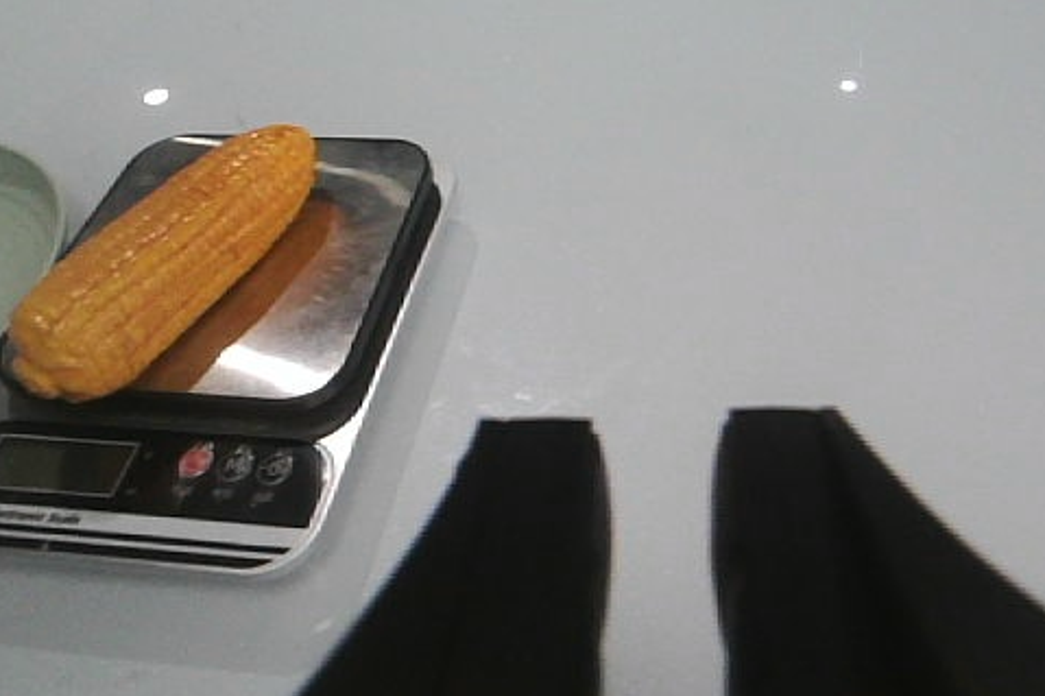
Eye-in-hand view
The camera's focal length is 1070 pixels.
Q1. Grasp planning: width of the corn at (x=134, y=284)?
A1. Roughly 45 millimeters.

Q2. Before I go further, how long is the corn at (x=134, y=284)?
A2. Roughly 133 millimeters.

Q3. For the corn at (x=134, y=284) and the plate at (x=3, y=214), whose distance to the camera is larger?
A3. The plate.

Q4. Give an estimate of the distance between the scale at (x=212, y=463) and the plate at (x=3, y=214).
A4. Roughly 216 millimeters.

